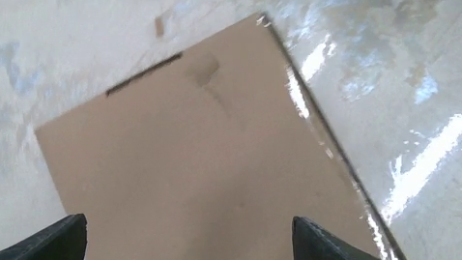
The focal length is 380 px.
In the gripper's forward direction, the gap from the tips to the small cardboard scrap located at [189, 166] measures 3.3 inches.
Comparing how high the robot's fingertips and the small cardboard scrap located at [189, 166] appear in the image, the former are lower.
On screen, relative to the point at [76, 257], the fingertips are higher.
